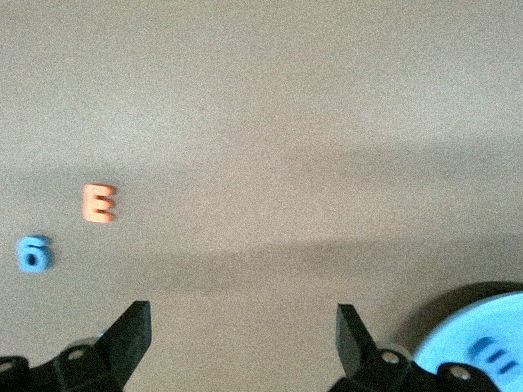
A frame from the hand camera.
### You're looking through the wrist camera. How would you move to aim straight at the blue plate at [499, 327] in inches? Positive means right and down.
(+8.1, +2.0)

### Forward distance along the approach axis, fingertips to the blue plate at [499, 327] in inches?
3.6

